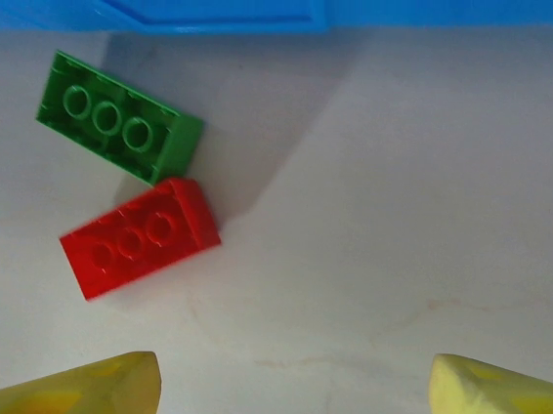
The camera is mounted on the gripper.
Q1. Give me the range from the camera to the red lego.
A1. 15.8 centimetres.

Q2. Give me the range from the camera to the green brick.
A2. 15.2 centimetres.

Q3. Would a 7 centimetres slot accommodate the red lego widthwise?
A3. Yes.

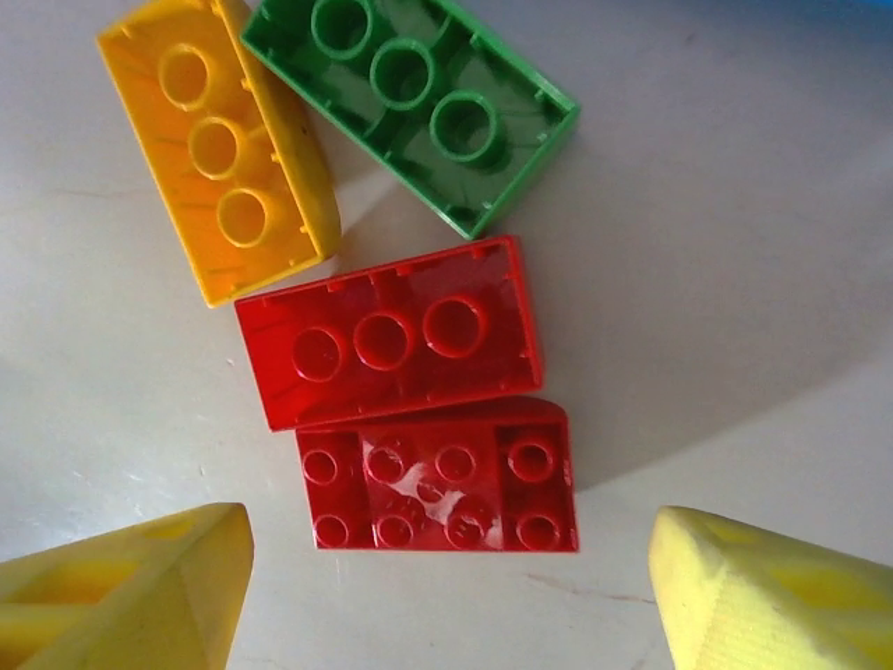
Q4. Give me the range from the camera to the red lego at [429, 331].
A4. 11.4 centimetres.

